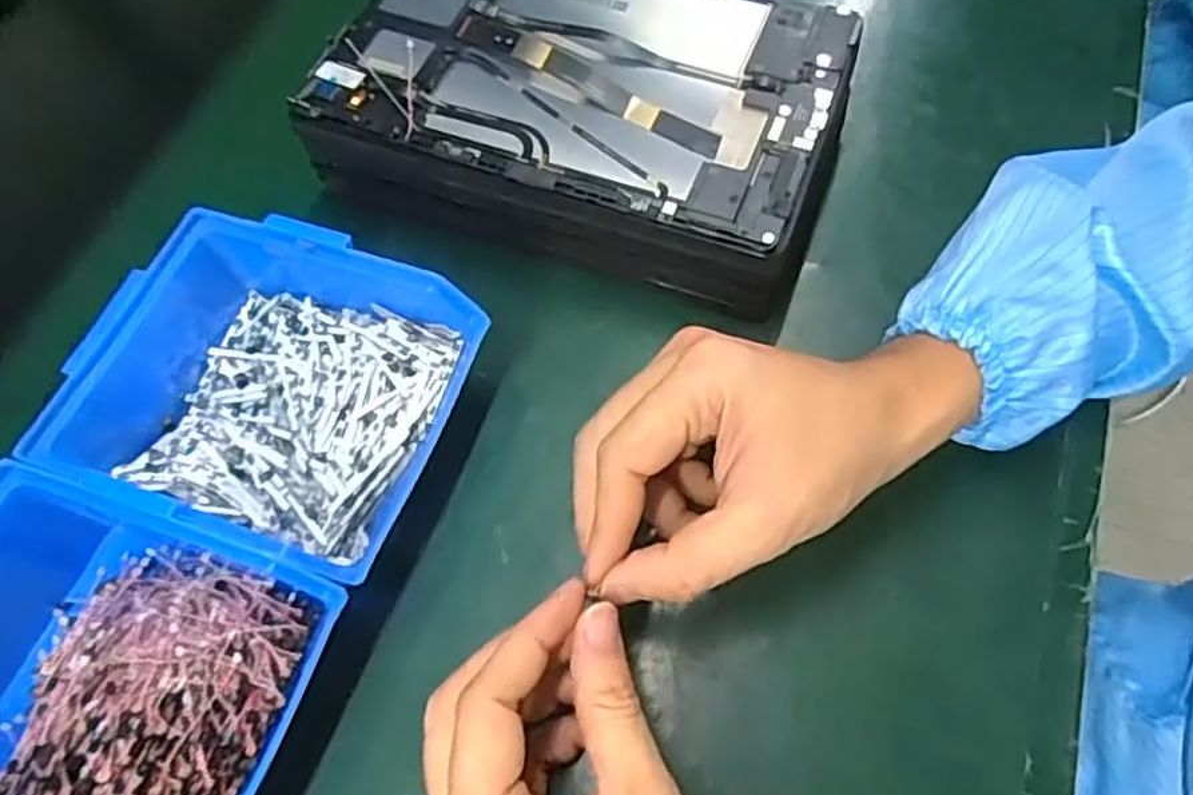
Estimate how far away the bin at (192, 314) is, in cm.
33.6
